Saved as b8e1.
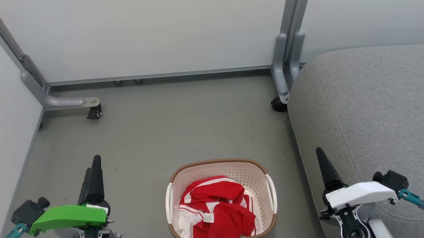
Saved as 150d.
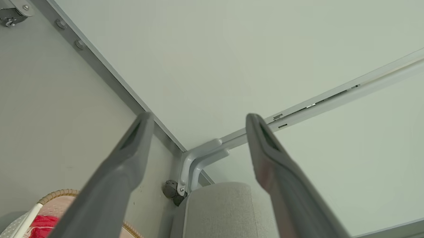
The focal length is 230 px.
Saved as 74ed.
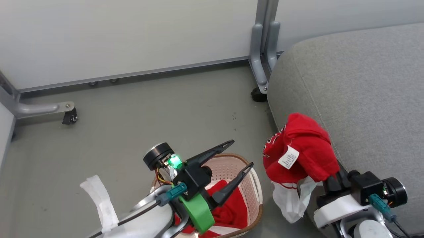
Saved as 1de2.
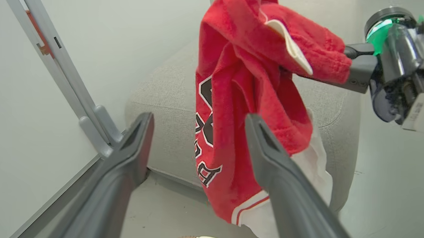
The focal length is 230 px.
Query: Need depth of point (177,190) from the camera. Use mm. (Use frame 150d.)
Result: 858
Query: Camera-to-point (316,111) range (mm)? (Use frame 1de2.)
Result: 425
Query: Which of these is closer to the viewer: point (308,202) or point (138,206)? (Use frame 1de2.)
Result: point (308,202)
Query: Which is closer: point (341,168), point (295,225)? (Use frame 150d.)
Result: point (295,225)
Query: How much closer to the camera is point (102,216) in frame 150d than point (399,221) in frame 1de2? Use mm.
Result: 514
